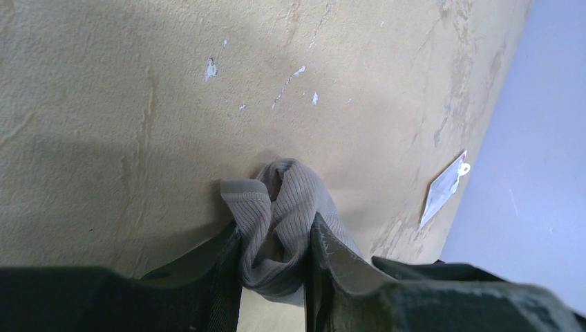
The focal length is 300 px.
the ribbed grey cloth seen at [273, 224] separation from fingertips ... 1.0 centimetres
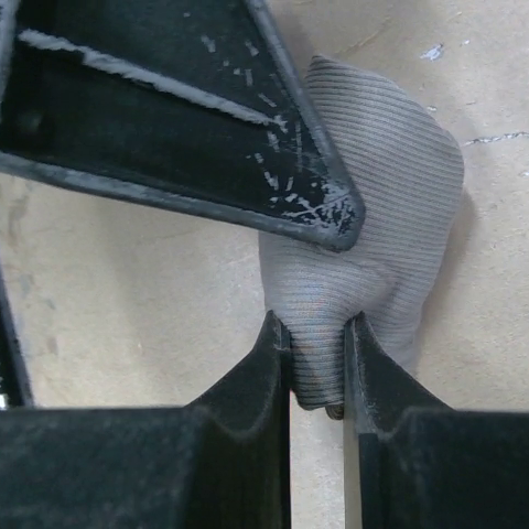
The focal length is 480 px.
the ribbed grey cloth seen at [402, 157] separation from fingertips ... 5.5 centimetres
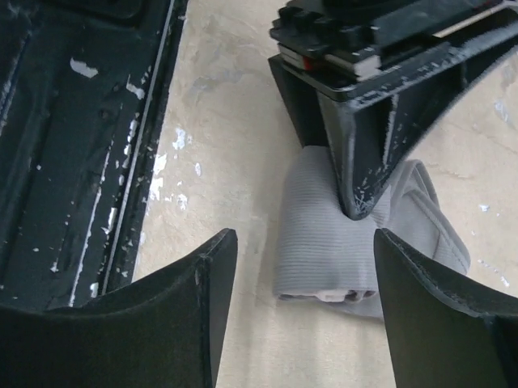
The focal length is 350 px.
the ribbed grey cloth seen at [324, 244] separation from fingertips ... 3.0 centimetres
